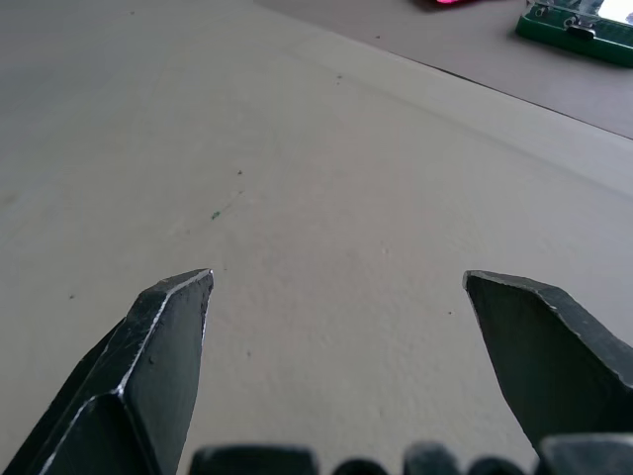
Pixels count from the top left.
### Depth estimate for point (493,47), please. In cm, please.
31.3 cm

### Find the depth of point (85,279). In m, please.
0.173 m

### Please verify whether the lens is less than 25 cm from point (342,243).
yes

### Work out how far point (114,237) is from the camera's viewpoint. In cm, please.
18.8 cm

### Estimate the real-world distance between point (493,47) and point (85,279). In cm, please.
33.3 cm

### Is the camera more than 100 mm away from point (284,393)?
yes

